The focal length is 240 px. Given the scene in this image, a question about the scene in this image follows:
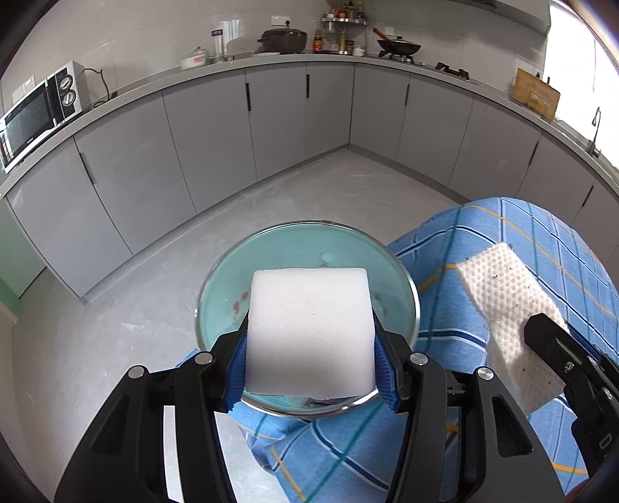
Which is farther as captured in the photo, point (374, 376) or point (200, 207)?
point (200, 207)

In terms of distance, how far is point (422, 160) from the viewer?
1.35m

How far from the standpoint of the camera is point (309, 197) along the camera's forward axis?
4.427 ft

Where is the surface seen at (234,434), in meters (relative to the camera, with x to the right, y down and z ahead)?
(-0.239, 0.567, 0.569)

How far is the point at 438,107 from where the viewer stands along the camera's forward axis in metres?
1.05

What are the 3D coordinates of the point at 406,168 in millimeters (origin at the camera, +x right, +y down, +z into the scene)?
(663, -599, 1482)

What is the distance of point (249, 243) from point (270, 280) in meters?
0.18

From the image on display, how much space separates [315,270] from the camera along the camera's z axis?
4.13 inches

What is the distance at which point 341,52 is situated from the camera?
1.49 meters

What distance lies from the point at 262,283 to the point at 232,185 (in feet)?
3.99

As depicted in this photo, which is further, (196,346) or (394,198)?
(394,198)

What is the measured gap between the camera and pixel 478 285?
0.357ft

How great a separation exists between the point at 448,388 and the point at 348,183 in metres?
1.50

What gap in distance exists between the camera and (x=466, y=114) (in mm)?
947

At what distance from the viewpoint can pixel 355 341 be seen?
8.8cm

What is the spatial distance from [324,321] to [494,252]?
0.11 meters

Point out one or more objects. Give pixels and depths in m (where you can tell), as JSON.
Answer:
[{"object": "wok", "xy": [399, 47]}, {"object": "round teal plate", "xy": [302, 248], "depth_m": 0.317}, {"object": "microwave", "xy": [37, 112]}, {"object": "white sponge block", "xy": [310, 325], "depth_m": 0.091}]

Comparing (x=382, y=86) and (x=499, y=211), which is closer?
(x=499, y=211)
